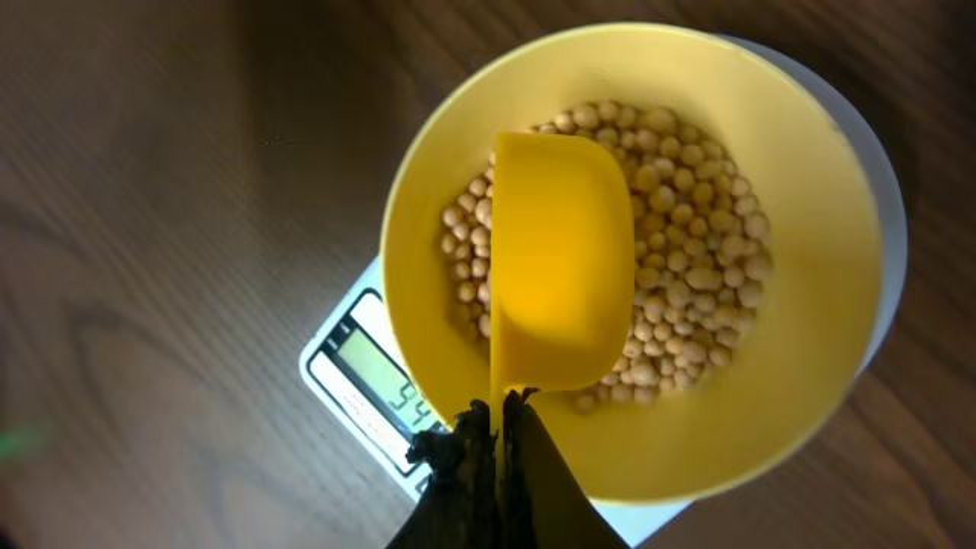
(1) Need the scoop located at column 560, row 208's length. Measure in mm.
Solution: 54 mm
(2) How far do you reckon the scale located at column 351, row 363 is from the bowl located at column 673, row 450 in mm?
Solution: 135 mm
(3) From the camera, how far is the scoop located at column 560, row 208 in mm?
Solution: 99 mm
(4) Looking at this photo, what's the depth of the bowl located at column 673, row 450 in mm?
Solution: 137 mm
